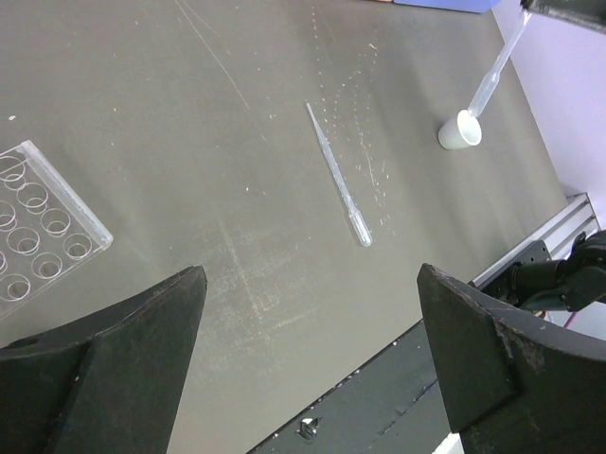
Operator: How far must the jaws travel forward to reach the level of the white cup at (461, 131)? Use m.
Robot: 0.296
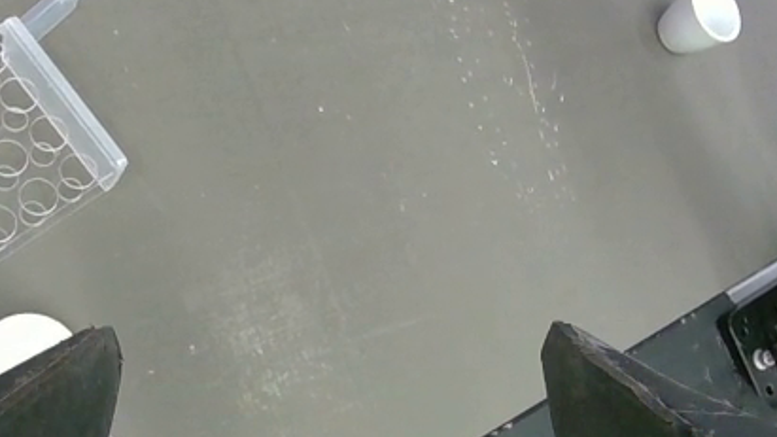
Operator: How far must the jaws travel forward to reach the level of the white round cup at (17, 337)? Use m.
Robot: 0.078
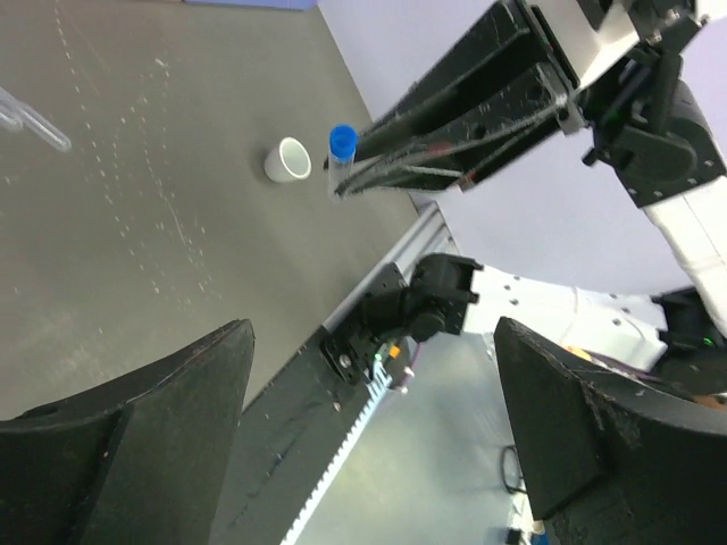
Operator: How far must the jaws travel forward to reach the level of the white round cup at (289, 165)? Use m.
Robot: 0.322
